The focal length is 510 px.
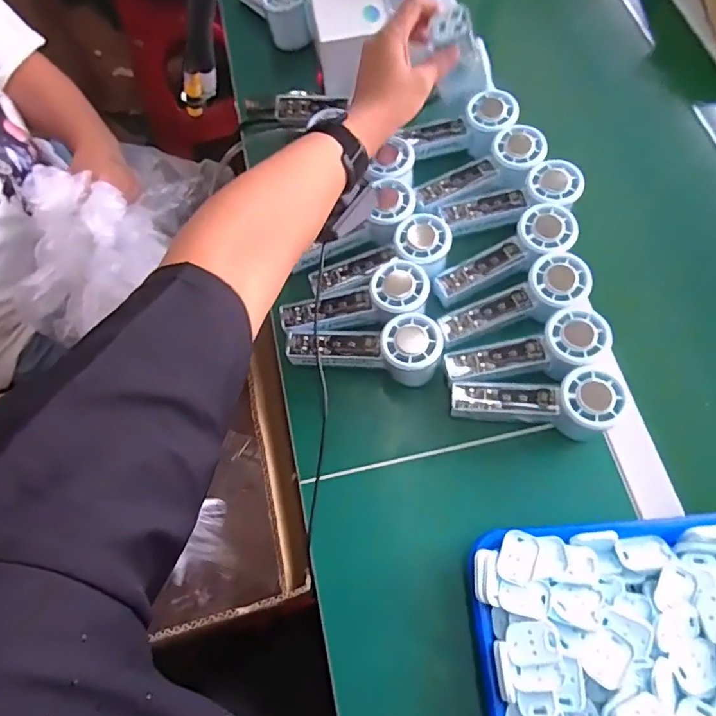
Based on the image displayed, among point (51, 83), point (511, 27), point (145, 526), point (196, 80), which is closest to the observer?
point (145, 526)

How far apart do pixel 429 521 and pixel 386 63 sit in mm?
456

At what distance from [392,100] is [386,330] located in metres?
0.21

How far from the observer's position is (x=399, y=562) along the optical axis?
0.54 metres

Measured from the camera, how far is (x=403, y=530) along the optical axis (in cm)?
55.0

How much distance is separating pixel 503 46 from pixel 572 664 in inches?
61.62

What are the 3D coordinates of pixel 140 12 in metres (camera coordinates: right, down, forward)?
(-0.516, -0.822, 1.204)

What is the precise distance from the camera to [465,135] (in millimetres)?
594

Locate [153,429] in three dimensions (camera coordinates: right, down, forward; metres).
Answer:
(-0.084, 0.029, 0.212)

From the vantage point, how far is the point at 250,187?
1.187 ft

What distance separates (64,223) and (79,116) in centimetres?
19.0

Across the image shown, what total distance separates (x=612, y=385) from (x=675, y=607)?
18.3 centimetres

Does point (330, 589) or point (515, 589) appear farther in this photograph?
point (330, 589)

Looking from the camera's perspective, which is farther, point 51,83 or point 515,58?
point 515,58

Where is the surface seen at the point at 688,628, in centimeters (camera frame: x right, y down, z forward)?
(26.3, 21.5, 40.8)

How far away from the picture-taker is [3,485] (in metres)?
0.15

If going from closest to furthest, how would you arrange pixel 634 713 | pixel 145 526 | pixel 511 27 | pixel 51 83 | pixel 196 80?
pixel 145 526 < pixel 634 713 < pixel 196 80 < pixel 51 83 < pixel 511 27

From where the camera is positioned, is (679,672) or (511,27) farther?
(511,27)

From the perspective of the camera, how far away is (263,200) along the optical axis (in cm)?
36.8

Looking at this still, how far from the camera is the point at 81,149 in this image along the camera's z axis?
0.65 m

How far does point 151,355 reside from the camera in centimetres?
23.5

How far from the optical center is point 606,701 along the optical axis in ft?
1.26

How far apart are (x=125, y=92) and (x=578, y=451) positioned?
75.00 inches
